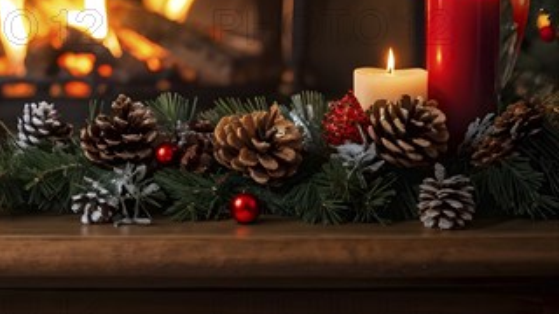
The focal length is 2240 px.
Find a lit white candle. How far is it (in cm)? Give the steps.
Location: (388, 82)
Edge pixels: (351, 86), (427, 79)
Size in pixels = √((427 − 351)² + (86 − 79)²) = 76 px
True size ≈ 6.6 cm
Distance from the camera = focal length × true size / size in pixels = 2240 × 6.6 / 76 = 194.5 cm
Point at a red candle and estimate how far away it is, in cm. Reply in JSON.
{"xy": [463, 47], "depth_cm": 193.2}
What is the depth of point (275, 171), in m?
1.889
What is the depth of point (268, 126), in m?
1.901
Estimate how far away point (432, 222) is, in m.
1.859
